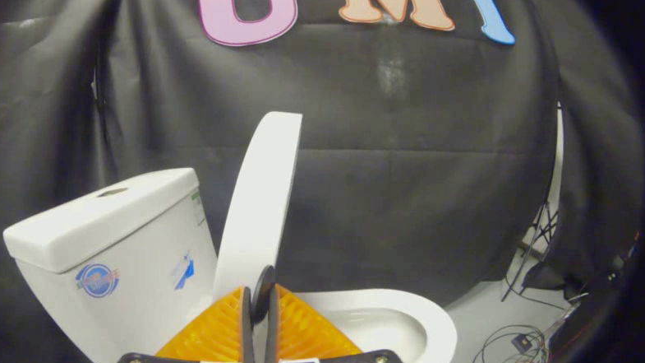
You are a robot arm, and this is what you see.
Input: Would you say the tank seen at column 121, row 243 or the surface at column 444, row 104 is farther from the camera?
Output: the surface at column 444, row 104
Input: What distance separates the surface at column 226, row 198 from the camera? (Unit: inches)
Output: 29.3 inches
